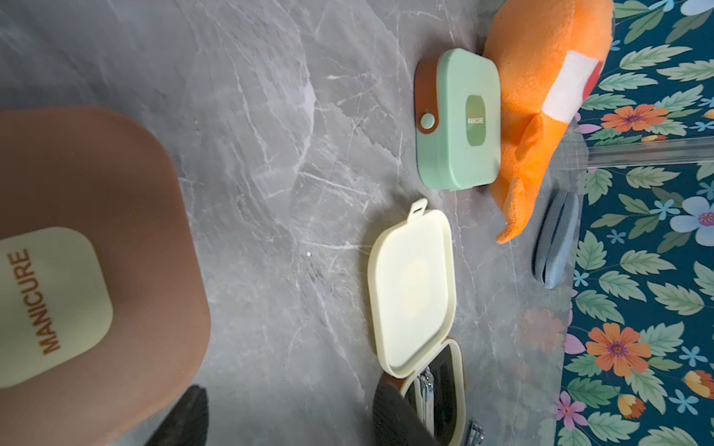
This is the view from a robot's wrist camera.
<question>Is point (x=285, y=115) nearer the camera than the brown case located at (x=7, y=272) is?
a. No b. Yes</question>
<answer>a.</answer>
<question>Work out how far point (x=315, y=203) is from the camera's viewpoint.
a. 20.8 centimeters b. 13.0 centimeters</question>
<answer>a.</answer>
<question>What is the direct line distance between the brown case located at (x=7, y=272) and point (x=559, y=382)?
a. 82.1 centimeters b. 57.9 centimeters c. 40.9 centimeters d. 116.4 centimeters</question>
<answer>a.</answer>
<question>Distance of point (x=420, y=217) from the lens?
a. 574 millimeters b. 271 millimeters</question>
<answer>b.</answer>
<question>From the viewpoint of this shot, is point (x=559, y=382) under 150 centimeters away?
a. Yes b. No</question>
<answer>a.</answer>
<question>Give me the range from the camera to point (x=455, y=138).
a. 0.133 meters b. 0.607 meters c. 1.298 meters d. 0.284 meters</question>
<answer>d.</answer>
